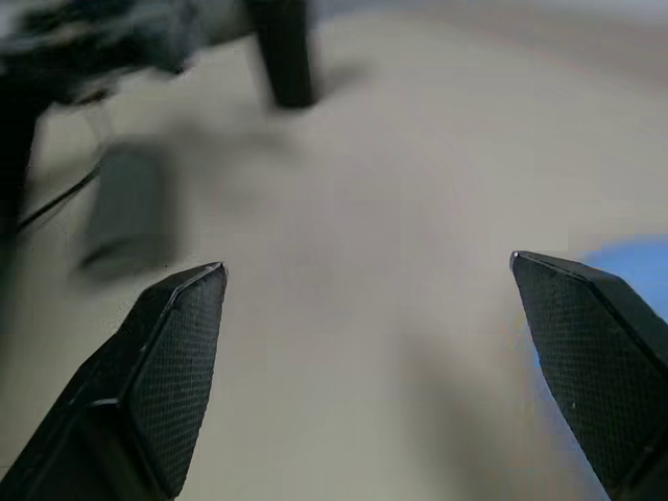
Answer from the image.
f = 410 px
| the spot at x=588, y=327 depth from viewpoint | 72 mm. |
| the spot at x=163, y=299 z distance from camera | 72 mm. |
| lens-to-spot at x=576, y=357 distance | 75 mm. |
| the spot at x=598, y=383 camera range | 69 mm. |
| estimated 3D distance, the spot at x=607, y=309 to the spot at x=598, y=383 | 13 mm. |
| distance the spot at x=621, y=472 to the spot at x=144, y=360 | 76 mm. |
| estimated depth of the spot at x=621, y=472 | 64 mm. |
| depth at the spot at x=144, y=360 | 60 mm. |
